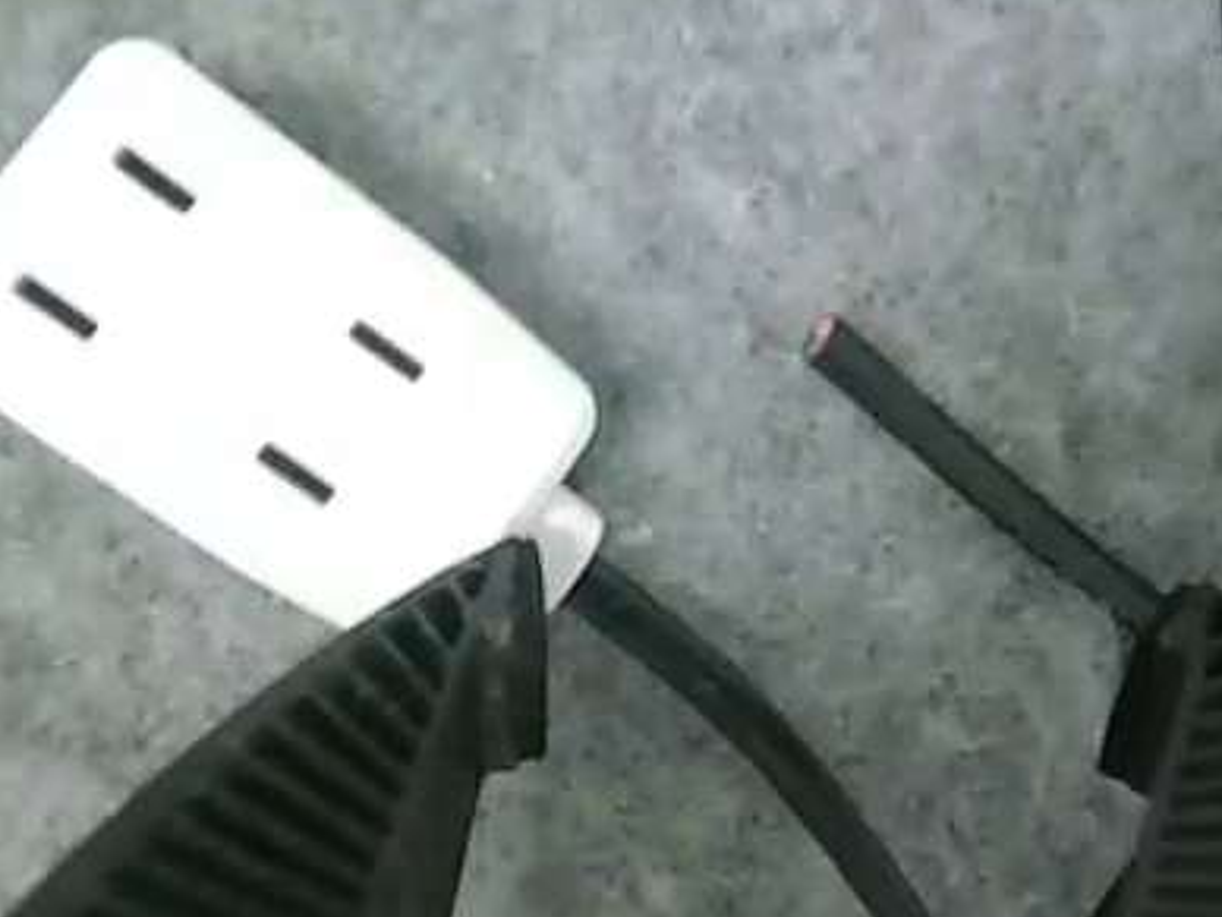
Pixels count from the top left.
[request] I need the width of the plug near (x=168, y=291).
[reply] Looks like 2.9 cm.
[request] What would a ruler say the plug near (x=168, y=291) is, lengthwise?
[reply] I'd say 5.8 cm.
